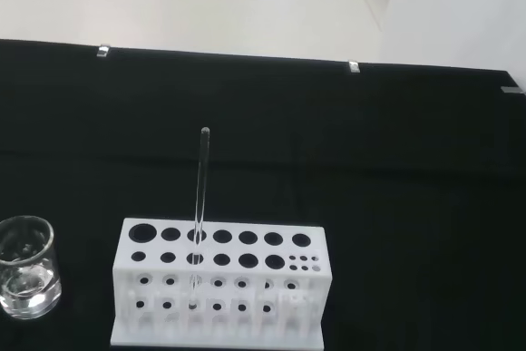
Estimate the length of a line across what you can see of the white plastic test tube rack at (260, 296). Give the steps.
Real span ≈ 22.7 cm
Opposite edges: (114, 281), (329, 287)
Span in pixels = √((329 - 114)² + (287 - 281)²) = 215 px
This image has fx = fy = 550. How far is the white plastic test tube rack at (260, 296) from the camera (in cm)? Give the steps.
Depth = focal length · real span / span in pixels = 550 · 22.7 / 215 = 58.1 cm
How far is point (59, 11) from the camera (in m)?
2.71
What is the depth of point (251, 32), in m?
2.75
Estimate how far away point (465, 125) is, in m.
0.99
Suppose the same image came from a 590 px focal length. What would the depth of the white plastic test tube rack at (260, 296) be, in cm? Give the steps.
Depth = focal length · real span / span in pixels = 590 · 22.7 / 215 = 62.3 cm
